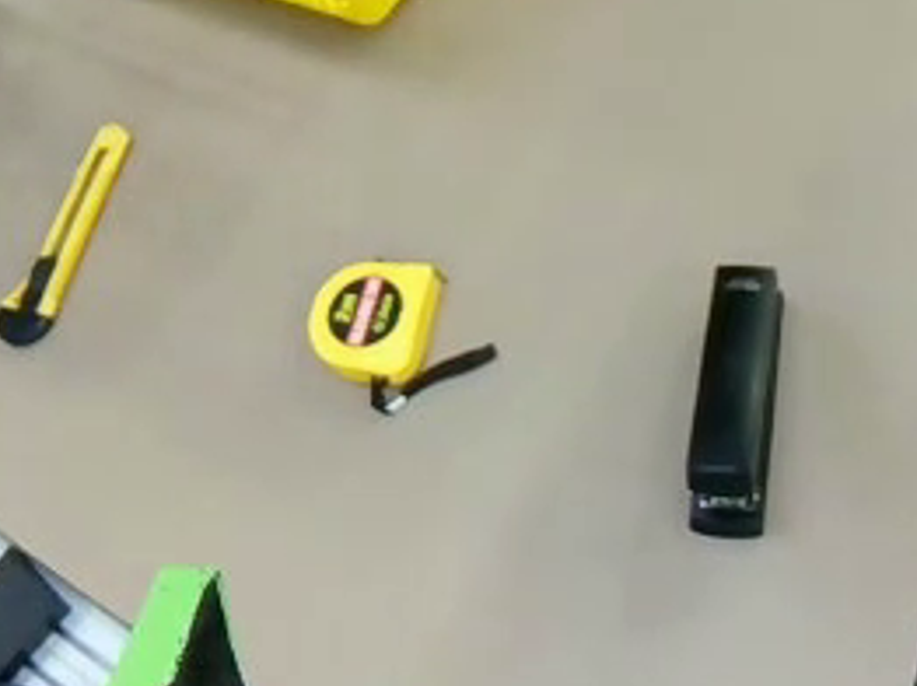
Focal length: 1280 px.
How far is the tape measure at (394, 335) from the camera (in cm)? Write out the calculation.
Physical size ≈ 7.2 cm
Edge pixels: (345, 266), (429, 383)
Size in the image = √((429 − 345)² + (383 − 266)²) = 144 px
Depth = focal length × physical size ÷ size in the image = 1280 × 7.2 ÷ 144 = 64.0 cm
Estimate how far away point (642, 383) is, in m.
0.588
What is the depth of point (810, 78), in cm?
66.0
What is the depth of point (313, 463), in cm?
59.7
